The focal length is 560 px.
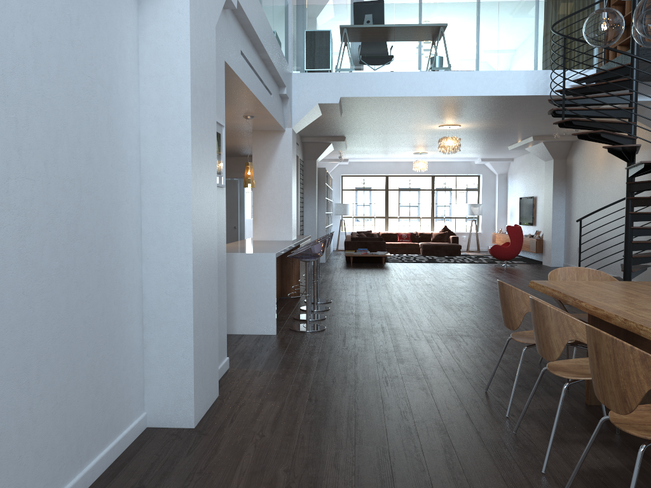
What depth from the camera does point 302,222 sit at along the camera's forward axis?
13.2 m

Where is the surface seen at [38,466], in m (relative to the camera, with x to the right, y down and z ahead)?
(-1.14, 0.89, 2.24)

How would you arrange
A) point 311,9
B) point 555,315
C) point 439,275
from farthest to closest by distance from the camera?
point 439,275 → point 311,9 → point 555,315

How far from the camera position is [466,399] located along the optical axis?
12.7 ft

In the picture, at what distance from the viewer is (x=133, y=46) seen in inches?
125

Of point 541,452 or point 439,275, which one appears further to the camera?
point 439,275

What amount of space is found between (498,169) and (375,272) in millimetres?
8250

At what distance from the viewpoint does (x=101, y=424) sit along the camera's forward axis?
2.79 m

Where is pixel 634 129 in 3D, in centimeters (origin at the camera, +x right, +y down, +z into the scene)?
(387, -143, 706)

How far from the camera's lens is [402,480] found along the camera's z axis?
271 centimetres

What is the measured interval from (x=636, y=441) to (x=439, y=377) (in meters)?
1.50

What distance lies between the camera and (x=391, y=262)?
14.5 meters

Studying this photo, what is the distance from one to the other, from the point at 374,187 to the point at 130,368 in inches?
656

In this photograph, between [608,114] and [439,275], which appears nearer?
[608,114]

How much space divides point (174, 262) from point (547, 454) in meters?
2.26

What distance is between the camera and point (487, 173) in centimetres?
1878

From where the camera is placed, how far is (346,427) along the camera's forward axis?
337 cm

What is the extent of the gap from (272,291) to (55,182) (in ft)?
12.0

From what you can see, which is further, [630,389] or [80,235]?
[80,235]

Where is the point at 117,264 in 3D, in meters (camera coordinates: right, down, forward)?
(-1.10, 0.11, 2.98)

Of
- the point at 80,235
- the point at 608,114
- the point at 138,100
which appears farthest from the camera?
the point at 608,114

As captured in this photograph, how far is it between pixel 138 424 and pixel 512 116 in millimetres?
8717

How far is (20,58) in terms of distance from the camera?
2103mm
